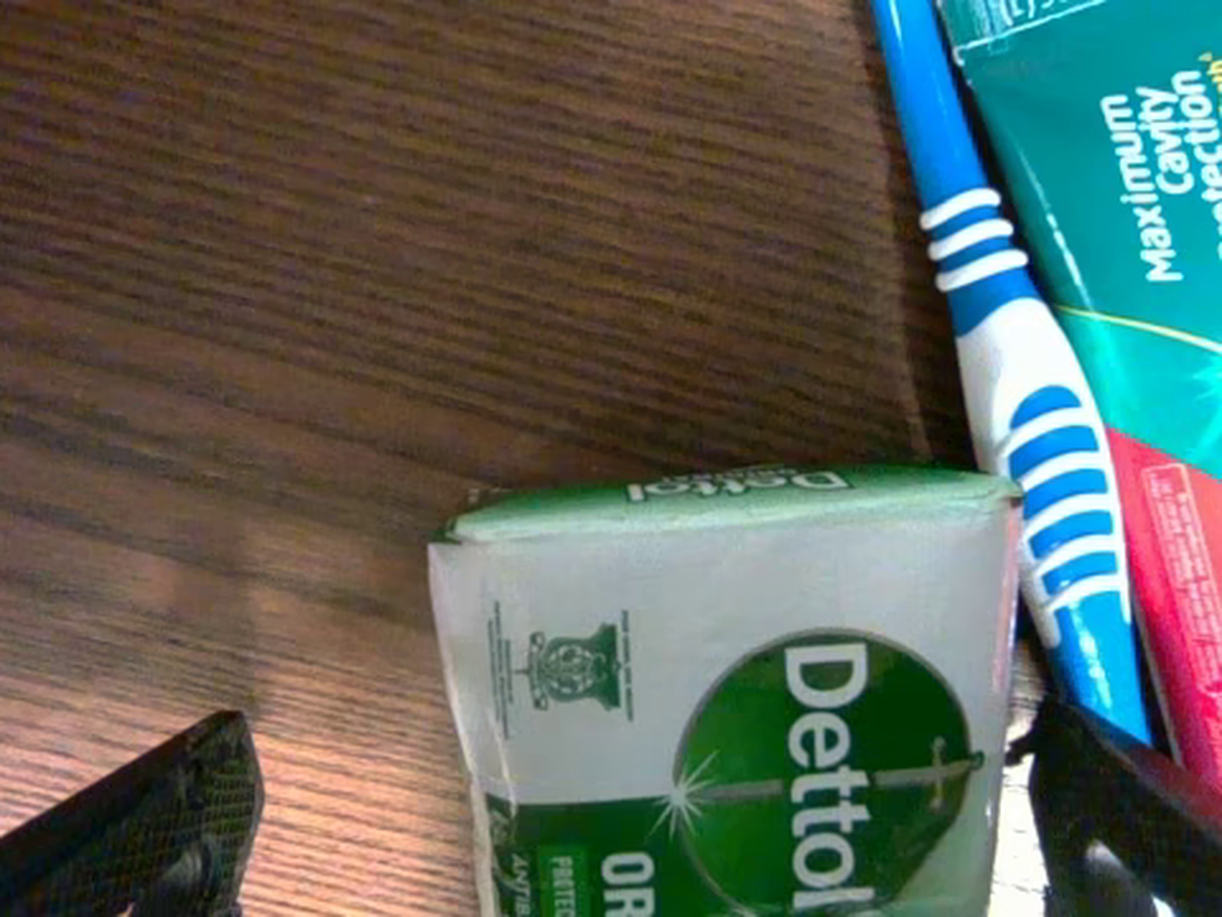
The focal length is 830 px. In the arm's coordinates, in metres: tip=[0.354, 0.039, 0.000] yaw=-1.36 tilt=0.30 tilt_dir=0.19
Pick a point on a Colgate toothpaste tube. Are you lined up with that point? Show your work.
Colgate toothpaste tube: pixel (1144, 98)
Spot straight below the gripper: (612, 758)
Gap right in the image ≈ 0.054 m
Gap up in the image ≈ 0.072 m
Image right, in the arm's axes = (cos(yaw), sin(yaw)) = (cos(-1.36), sin(-1.36)) = (0.209, -0.978)
Image up, in the arm's axes = (-sin(yaw), cos(yaw)) = (0.978, 0.209)
Move = gap right · image right + gap up · image up = 0.054 · (0.209, -0.978) + 0.072 · (0.978, 0.209) = (0.082, -0.038) m
New position = tip + move = (0.354, 0.039) + (0.082, -0.038) = (0.436, 0.001) m
Distance to move = √(0.082² + (-0.038)²) = 0.090 m
Lined up (within 0.02 m)? 0.090 ≥ 0.02, so no
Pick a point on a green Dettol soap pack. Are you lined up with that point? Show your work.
Green Dettol soap pack: pixel (726, 635)
Spot straight below the gripper: (612, 758)
Gap right in the image ≈ 0.010 m
Gap up in the image ≈ 0.022 m
Image right, in the arm's axes = (cos(yaw), sin(yaw)) = (cos(-1.36), sin(-1.36)) = (0.209, -0.978)
Image up, in the arm's axes = (-sin(yaw), cos(yaw)) = (0.978, 0.209)
Move = gap right · image right + gap up · image up = 0.010 · (0.209, -0.978) + 0.022 · (0.978, 0.209) = (0.024, -0.005) m
New position = tip + move = (0.354, 0.039) + (0.024, -0.005) = (0.378, 0.034) m
Distance to move = √(0.024² + (-0.005)²) = 0.025 m
Lined up (within 0.02 m)? 0.025 ≥ 0.02, so no
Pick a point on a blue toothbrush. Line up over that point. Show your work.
Blue toothbrush: pixel (1032, 406)
Spot straight below the gripper: (612, 758)
Gap right in the image ≈ 0.044 m
Gap up in the image ≈ 0.041 m
Image right, in the arm's axes = (cos(yaw), sin(yaw)) = (cos(-1.36), sin(-1.36)) = (0.209, -0.978)
Image up, in the arm's axes = (-sin(yaw), cos(yaw)) = (0.978, 0.209)
Move = gap right · image right + gap up · image up = 0.044 · (0.209, -0.978) + 0.041 · (0.978, 0.209) = (0.049, -0.034) m
New position = tip + move = (0.354, 0.039) + (0.049, -0.034) = (0.403, 0.005) m
Distance to move = √(0.049² + (-0.034)²) = 0.060 m
Already lined up (within 0.02 m)? 0.060 ≥ 0.02, so no
